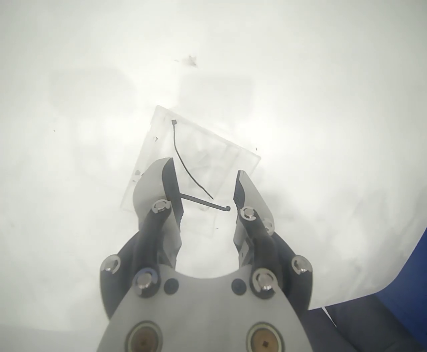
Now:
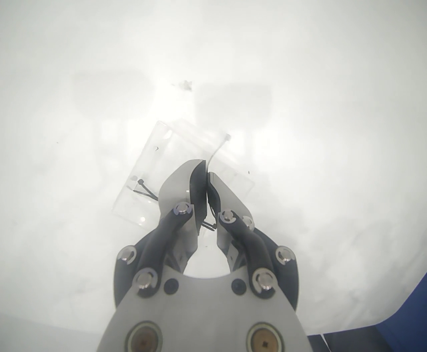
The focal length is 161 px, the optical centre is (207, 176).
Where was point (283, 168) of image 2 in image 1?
[287, 142]
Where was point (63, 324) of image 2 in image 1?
[72, 328]
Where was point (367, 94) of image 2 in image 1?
[360, 66]
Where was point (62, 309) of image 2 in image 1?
[71, 312]
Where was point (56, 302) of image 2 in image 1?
[63, 306]
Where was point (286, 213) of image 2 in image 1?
[292, 187]
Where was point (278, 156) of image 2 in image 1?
[283, 131]
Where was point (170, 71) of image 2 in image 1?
[172, 47]
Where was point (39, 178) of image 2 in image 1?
[36, 172]
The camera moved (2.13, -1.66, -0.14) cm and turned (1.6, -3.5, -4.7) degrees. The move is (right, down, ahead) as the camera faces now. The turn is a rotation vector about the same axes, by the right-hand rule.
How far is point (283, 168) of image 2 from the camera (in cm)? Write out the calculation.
Match in image 1: (287, 142)
Lens distortion: small
Corrected for the turn = (287, 142) rotated by (-1.6, 3.5, 4.7) degrees = (302, 153)
Parallax in x = 302 - 283 = 19 px
Pixels from centre = 302 - 207 = 95 px
Depth = (focal length * move right - pixels from centre * move ahead) / parallax = (161 * 2.13 - 95 * (-0.14)) / 19 = (342.93 - (-13.3)) / 19 = 356.23 / 19 = 18.7 cm
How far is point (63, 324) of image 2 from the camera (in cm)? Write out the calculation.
Match in image 1: (72, 328)
Lens distortion: too large to triangulate
Depth: about 26.1 cm
